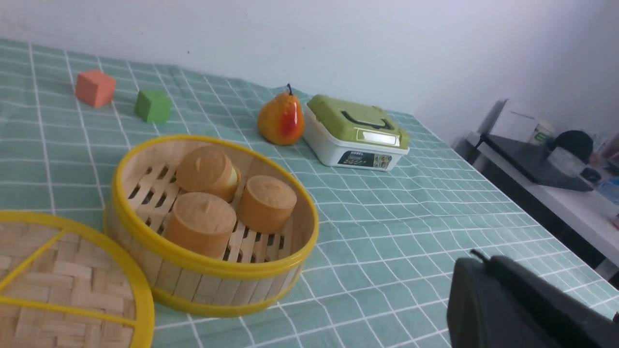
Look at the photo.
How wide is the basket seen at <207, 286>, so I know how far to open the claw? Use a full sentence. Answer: The physical width of the basket seen at <207, 286> comes out to 7.5 inches.
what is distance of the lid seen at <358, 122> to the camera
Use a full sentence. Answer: The distance between the lens and the lid seen at <358, 122> is 30.3 inches.
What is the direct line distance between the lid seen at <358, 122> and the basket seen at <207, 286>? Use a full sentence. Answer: The lid seen at <358, 122> and the basket seen at <207, 286> are 18.3 inches apart.
